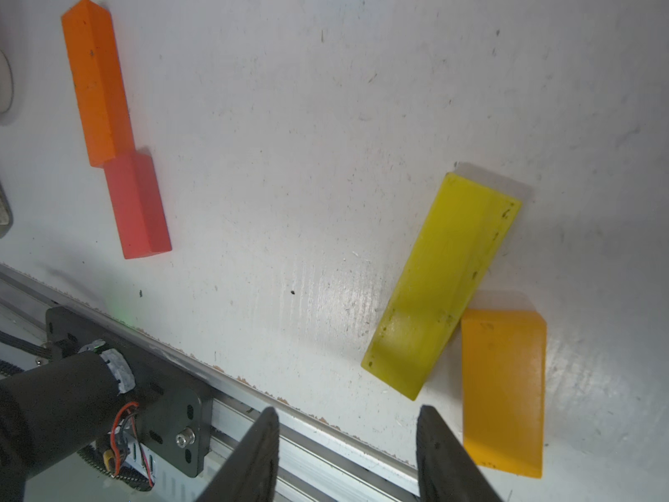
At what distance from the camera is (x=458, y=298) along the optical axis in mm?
107

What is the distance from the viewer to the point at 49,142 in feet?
0.722

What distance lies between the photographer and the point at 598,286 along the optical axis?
0.101 m

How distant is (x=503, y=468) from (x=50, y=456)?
0.232 metres

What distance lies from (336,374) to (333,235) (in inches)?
2.69

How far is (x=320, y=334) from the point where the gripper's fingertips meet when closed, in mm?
57

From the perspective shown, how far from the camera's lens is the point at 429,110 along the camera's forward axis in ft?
0.377

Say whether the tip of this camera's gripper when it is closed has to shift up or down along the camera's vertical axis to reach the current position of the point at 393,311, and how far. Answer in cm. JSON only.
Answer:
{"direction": "up", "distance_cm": 3.0}

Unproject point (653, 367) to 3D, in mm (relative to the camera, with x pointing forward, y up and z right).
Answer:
(98, -38, 110)

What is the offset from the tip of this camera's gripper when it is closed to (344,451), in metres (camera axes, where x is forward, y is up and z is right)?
(0.057, -0.048, 0.002)

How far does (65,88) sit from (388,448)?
0.308 m

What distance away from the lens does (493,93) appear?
0.349ft

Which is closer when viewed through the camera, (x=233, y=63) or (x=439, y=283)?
(x=439, y=283)

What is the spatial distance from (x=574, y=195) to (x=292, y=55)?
0.128m

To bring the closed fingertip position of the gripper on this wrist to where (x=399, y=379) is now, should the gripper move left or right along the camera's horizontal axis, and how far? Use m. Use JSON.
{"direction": "right", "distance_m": 0.024}

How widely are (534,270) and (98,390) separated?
0.828 ft

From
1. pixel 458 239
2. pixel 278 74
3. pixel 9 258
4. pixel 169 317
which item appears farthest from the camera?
pixel 9 258

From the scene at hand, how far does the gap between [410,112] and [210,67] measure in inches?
4.36

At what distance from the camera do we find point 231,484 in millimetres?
61

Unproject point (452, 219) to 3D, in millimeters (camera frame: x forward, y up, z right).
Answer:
(106, 11, 44)

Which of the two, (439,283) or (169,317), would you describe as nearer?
(439,283)

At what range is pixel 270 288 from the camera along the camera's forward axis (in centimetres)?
15.5

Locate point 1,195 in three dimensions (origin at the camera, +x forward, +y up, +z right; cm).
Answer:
(25.7, 4.8, -31.1)

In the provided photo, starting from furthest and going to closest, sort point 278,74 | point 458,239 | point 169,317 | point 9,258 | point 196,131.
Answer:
1. point 9,258
2. point 169,317
3. point 196,131
4. point 278,74
5. point 458,239

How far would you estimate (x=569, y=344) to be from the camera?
0.350 ft

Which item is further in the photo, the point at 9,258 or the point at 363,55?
the point at 9,258

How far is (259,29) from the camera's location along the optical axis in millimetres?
139
